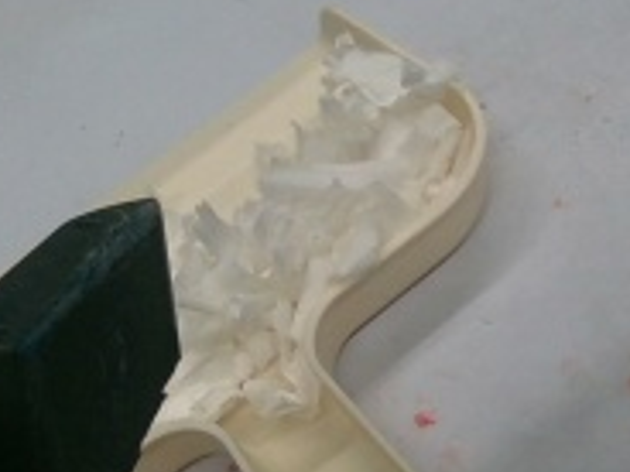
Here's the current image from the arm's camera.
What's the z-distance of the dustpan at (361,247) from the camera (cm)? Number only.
16.4
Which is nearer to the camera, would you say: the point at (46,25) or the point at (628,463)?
point at (628,463)
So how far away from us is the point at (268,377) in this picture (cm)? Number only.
17.2
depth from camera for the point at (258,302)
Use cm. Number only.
17.0
